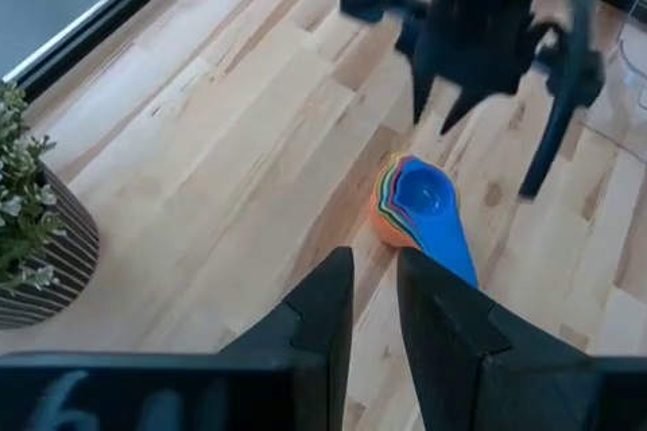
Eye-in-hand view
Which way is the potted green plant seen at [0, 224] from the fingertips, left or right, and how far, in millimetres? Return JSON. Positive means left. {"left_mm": 202}
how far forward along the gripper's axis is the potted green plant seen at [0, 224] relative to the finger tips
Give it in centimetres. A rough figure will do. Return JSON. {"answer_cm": 13}
